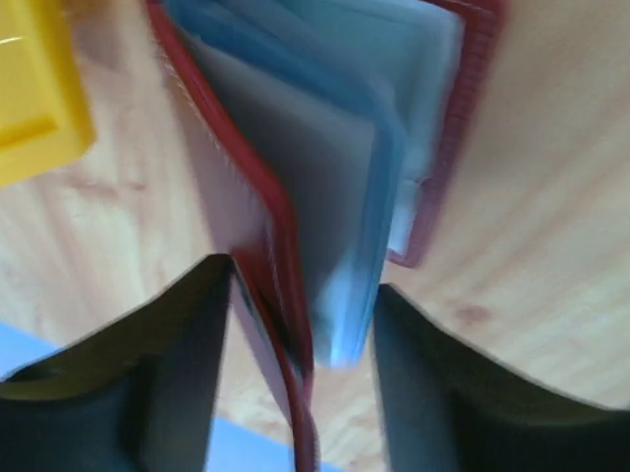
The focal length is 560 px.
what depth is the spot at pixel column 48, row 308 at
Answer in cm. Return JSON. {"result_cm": 43.1}
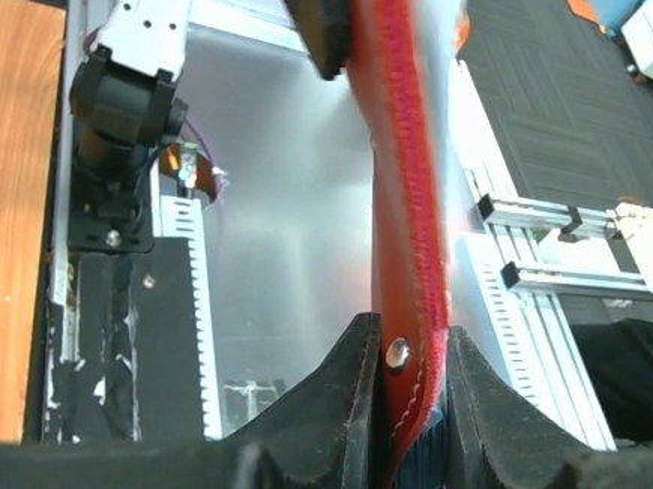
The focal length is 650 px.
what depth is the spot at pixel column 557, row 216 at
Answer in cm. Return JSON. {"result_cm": 89.6}
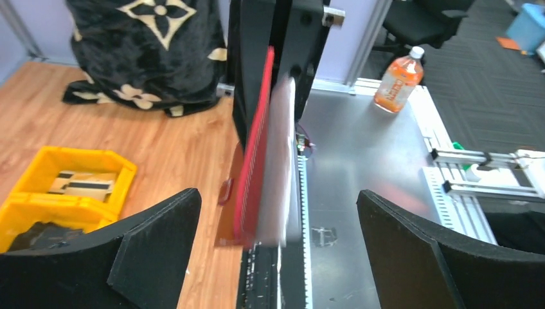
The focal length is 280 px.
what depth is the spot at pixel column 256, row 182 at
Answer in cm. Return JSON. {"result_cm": 13.4}
